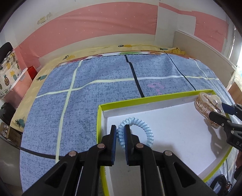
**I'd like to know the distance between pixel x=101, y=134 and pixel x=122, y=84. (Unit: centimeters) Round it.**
It comes to 12 cm.

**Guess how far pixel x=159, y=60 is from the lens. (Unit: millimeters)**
Depth: 257 mm.

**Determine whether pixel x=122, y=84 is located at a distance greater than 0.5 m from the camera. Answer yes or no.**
No.

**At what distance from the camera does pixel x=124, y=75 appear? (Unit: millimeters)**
About 215 mm from the camera.

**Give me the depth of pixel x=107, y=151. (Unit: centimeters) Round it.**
Maybe 7 cm.

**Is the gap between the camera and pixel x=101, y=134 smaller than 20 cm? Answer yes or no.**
Yes.

